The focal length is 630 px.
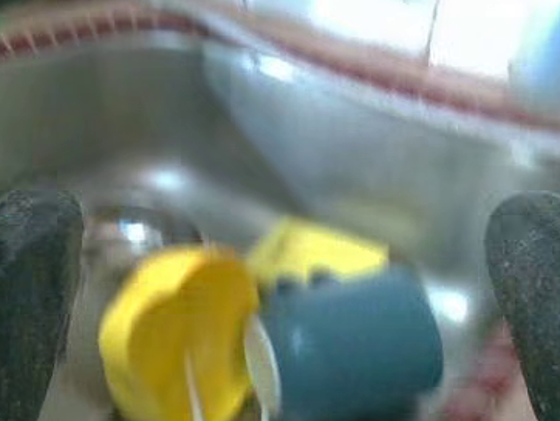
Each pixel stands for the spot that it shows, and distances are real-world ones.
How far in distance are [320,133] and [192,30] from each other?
15.3 centimetres

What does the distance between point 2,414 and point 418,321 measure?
0.306m

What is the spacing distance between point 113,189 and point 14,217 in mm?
481

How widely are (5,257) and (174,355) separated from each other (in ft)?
0.857

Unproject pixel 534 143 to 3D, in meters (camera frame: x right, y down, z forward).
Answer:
(0.142, -0.038, 0.360)

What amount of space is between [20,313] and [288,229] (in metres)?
0.426

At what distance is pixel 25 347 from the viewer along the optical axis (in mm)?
74

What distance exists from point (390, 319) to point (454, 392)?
0.481 ft

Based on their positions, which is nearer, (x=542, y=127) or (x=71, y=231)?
(x=71, y=231)

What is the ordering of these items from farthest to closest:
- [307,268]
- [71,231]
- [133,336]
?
[307,268]
[133,336]
[71,231]

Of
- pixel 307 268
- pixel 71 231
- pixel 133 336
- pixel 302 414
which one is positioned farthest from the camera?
pixel 307 268

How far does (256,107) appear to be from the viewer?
1.617 feet

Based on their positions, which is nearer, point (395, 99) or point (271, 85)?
point (395, 99)

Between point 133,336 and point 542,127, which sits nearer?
point 133,336

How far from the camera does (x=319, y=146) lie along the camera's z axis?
466 mm

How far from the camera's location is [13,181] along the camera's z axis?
19.12 inches

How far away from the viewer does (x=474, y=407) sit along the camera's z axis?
7.54 inches

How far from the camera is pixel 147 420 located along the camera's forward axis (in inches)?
12.51

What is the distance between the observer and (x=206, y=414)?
1.121 ft

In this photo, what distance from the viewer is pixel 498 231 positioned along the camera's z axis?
0.339 feet

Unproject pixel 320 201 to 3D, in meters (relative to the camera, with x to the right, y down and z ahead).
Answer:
(0.030, -0.007, 0.486)

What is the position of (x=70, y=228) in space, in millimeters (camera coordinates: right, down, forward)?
(-31, 3, 89)

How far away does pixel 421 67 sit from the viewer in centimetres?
45.9
